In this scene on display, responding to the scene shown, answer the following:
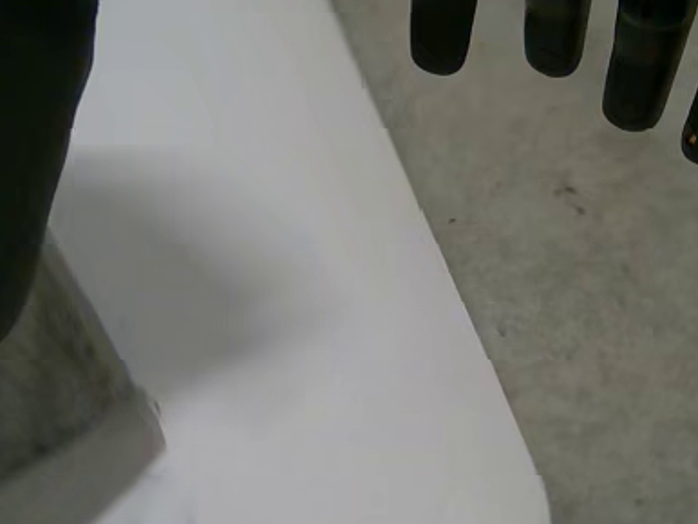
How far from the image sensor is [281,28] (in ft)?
1.435

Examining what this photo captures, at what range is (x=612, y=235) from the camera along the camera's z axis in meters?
0.515

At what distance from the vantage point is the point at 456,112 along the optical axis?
54.0 centimetres

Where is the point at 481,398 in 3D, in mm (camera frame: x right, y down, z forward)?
(97, 99, 506)

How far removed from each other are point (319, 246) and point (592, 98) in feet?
0.856

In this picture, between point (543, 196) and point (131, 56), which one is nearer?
point (131, 56)

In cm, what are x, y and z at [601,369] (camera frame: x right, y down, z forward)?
(19.6, 8.3, 53.6)

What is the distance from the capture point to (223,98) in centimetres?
33.0

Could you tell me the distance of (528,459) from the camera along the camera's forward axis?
55.6cm

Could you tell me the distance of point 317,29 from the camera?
501 mm

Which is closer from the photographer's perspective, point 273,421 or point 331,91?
point 273,421

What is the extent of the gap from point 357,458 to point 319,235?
0.116m

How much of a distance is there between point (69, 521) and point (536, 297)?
0.430 meters

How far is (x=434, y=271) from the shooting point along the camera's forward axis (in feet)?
1.730

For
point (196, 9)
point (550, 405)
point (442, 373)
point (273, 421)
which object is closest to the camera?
point (273, 421)

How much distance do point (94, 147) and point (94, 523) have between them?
0.119 metres

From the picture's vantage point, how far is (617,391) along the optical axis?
53.5cm

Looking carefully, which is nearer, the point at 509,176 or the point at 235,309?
the point at 235,309

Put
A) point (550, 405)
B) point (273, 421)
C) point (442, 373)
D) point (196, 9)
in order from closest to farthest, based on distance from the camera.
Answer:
point (273, 421), point (196, 9), point (442, 373), point (550, 405)

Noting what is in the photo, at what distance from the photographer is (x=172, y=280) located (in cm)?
24.4

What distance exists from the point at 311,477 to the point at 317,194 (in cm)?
16.4

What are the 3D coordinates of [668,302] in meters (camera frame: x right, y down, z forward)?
(0.237, 0.030, 0.510)
